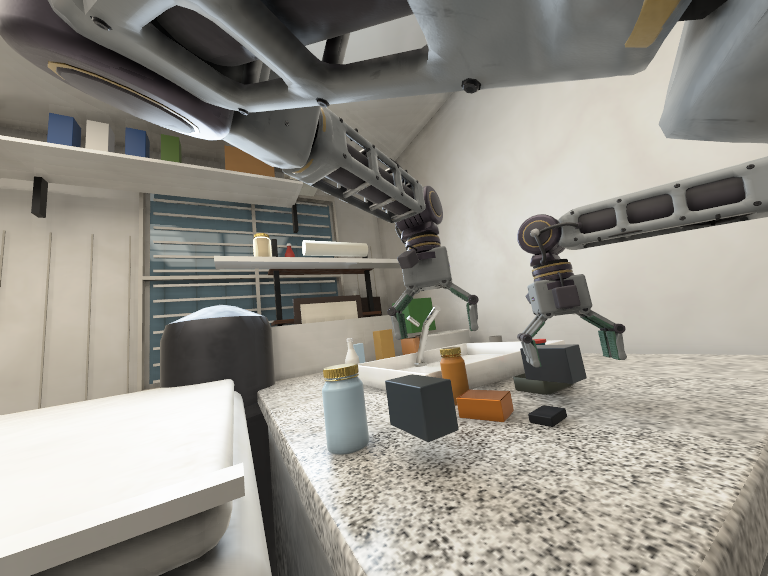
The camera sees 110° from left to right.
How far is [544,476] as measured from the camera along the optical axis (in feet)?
1.06

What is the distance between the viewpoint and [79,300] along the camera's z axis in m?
1.61

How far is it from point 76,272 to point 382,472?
226.8 centimetres

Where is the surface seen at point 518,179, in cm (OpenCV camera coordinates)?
(70.2, -56.6, 140.6)

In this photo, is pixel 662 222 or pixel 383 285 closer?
pixel 662 222

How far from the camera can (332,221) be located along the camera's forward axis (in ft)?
8.26

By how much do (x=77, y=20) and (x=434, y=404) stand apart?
419mm

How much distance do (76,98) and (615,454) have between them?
2635 millimetres

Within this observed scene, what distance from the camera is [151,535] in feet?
0.67

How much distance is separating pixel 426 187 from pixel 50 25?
420mm

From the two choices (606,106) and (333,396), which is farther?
(606,106)

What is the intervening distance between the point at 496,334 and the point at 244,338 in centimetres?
133.1

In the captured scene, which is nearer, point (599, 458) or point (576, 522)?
point (576, 522)

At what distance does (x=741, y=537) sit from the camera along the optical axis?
9.00 inches

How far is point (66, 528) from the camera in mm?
179

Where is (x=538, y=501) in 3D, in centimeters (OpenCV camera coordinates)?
(16.2, 22.4, 28.2)

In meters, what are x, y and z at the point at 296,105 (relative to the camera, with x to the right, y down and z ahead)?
(-0.042, -0.087, 0.128)

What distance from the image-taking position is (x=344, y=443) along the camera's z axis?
0.45 metres

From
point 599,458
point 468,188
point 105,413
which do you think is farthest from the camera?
point 468,188

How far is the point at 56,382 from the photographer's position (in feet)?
4.94

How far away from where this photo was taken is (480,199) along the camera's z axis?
5.322 feet

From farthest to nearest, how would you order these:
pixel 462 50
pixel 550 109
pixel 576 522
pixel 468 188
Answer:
pixel 468 188 → pixel 550 109 → pixel 576 522 → pixel 462 50

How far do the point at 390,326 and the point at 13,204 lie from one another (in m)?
2.35
